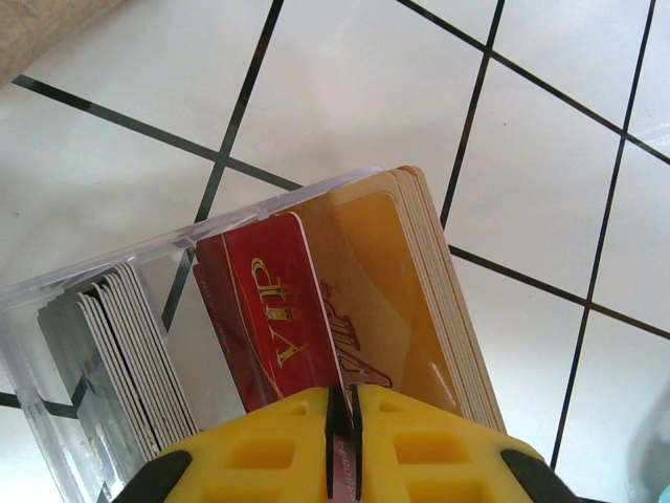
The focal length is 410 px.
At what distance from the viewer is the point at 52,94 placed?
0.138 m

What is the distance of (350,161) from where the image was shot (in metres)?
0.175

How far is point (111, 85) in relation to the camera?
14.5 cm

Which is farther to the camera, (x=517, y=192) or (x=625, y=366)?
(x=625, y=366)

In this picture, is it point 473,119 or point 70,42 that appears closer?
point 70,42

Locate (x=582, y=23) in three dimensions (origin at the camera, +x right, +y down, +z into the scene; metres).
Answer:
(0.136, -0.127, 0.224)

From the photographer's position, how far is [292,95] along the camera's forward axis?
167 millimetres

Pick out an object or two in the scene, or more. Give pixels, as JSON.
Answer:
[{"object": "credit cards", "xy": [345, 305]}]

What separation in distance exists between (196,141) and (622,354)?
245mm

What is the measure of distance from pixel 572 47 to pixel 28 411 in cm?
29.4

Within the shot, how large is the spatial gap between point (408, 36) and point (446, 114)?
3.9 cm

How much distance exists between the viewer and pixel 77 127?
141mm

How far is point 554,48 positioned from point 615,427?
0.207 metres

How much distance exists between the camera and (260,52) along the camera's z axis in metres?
0.163

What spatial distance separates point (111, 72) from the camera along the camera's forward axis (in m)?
0.145

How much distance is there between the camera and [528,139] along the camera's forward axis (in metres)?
0.209

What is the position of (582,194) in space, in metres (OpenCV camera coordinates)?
(0.133, -0.033, 0.221)
